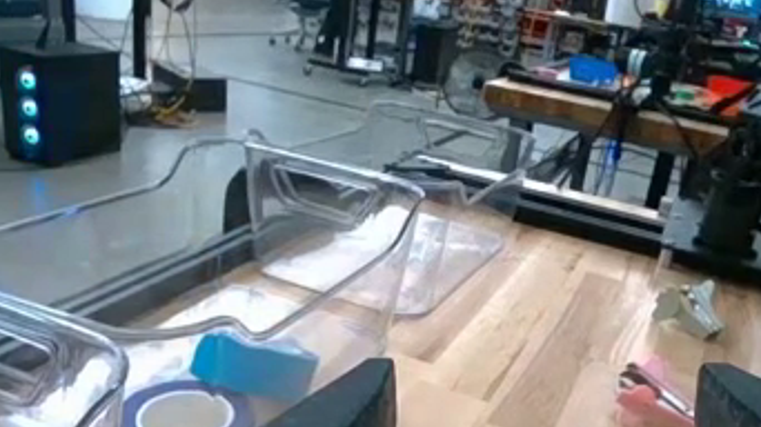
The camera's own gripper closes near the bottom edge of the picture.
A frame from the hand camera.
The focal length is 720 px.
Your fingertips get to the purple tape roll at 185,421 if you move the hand 151mm left, 120mm down and 195mm forward.
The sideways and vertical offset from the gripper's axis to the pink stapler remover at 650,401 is 93mm right and 173mm down.
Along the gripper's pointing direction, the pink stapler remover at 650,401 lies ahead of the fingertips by 310mm.
